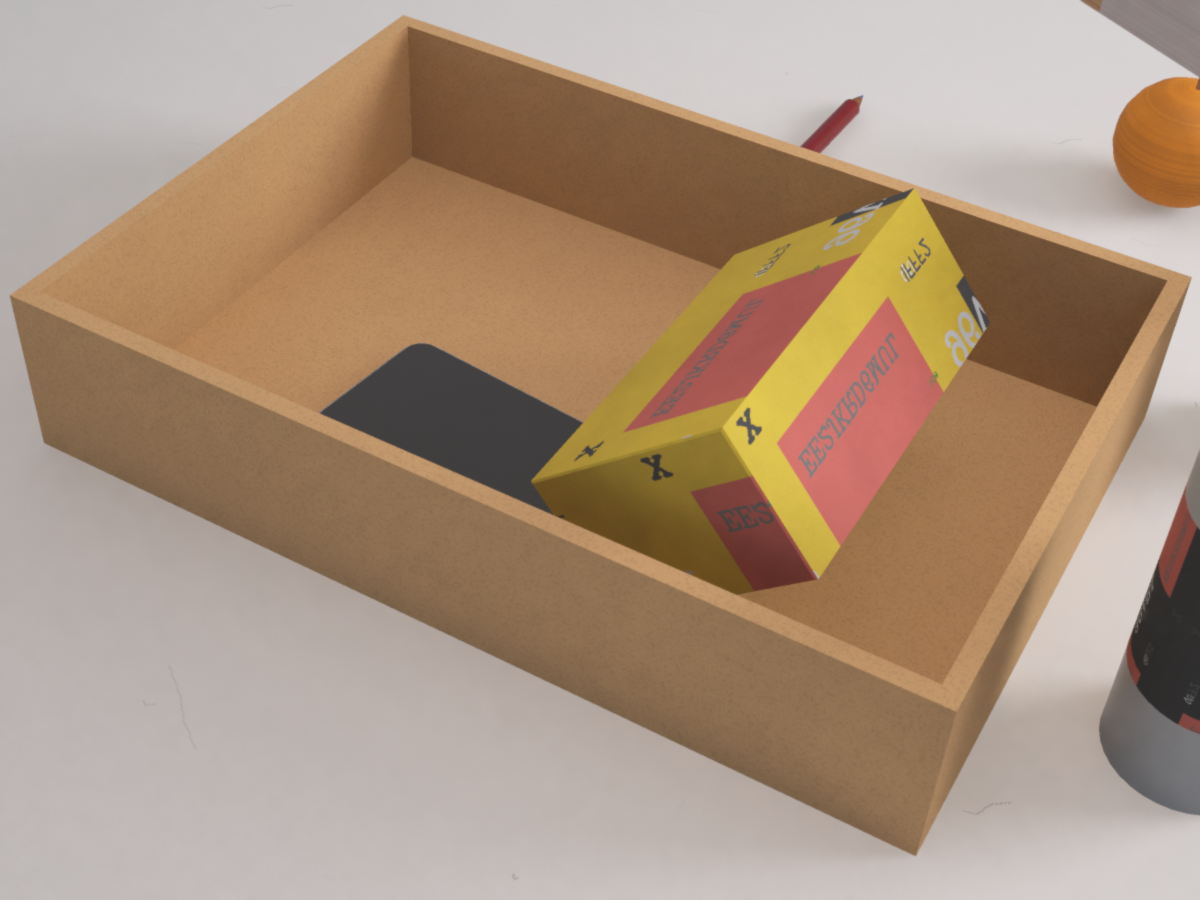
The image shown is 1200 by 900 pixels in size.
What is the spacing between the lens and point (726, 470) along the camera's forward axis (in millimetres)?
569

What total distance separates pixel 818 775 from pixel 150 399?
280mm

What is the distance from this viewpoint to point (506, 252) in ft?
2.661

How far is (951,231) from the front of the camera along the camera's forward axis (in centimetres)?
73.2

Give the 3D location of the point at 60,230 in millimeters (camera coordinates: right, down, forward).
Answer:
(-252, -102, 814)

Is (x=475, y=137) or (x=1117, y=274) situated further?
(x=475, y=137)

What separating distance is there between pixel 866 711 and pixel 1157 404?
0.279 m

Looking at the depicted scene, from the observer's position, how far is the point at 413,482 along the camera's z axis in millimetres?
596

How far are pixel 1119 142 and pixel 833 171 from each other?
0.623 ft

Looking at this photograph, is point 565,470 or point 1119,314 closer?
point 565,470

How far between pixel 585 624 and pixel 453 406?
0.509 feet

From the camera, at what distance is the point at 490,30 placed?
0.970m

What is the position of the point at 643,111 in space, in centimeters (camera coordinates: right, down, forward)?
(1.9, -15.1, 77.8)

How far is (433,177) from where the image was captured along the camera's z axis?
0.854m

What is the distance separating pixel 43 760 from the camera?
1.936ft

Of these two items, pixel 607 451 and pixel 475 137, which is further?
pixel 475 137

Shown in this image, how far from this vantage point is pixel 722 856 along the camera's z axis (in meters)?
0.573

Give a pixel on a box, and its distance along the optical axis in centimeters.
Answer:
(775, 401), 58.1 centimeters
